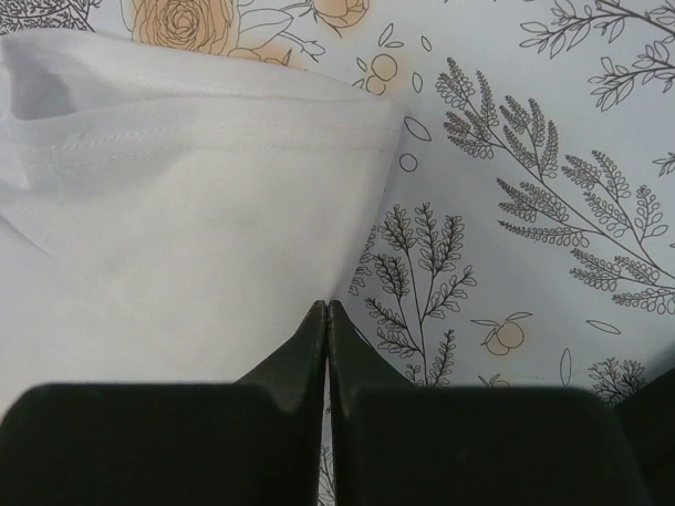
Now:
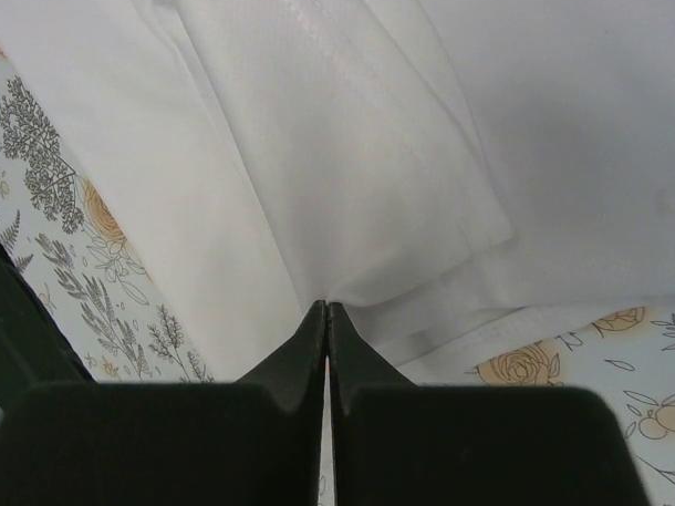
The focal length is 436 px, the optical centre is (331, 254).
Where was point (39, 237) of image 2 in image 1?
out of view
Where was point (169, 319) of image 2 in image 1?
out of view
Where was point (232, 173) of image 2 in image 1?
out of view
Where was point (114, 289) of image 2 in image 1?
out of view
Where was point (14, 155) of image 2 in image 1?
out of view
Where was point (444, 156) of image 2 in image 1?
out of view
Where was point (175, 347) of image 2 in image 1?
out of view
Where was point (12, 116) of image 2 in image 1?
out of view
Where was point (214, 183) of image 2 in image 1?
out of view
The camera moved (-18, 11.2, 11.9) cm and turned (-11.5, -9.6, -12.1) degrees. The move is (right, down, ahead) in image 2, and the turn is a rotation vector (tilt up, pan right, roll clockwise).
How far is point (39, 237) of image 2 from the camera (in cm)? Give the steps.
Match in image 1: out of view, so can't triangulate
Depth ≈ 26.1 cm
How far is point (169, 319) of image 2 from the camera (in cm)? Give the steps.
Match in image 1: out of view, so can't triangulate
Depth ≈ 23.5 cm
